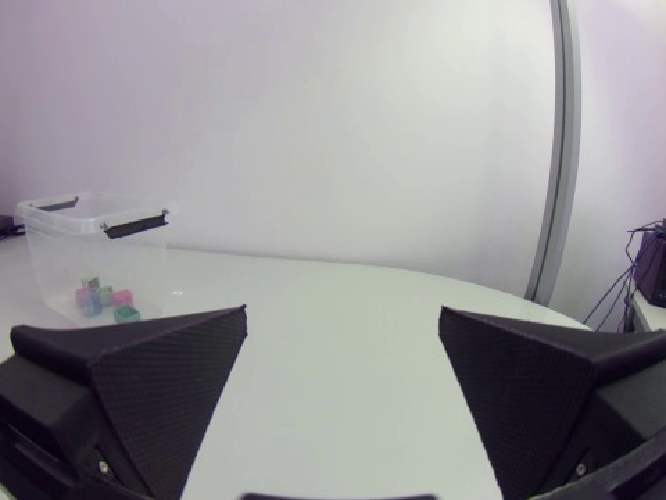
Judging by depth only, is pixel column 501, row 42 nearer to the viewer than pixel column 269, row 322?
no
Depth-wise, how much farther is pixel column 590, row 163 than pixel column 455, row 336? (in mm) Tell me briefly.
My estimate is 746 millimeters.
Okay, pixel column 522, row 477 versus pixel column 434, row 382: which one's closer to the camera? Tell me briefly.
Pixel column 522, row 477 is closest.
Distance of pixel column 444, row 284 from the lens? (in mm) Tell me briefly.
Maybe 723 millimeters.
